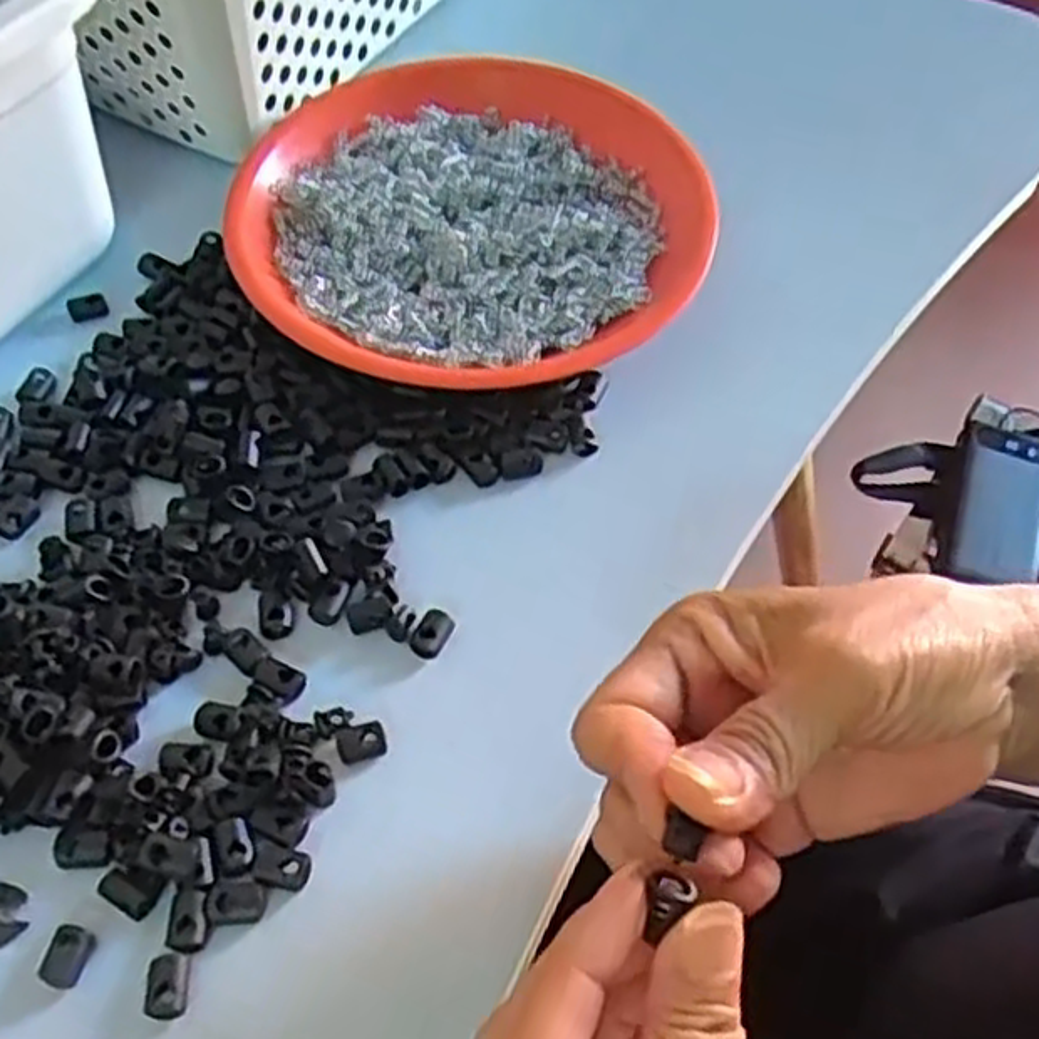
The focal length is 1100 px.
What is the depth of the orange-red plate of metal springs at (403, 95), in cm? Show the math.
Edges: (223, 223), (718, 223)
Physical size ≈ 20.7 cm
Size in the image = 718 − 223 = 495 px
Distance from the camera = focal length × physical size / size in the image = 1100 × 20.7 / 495 = 46.0 cm
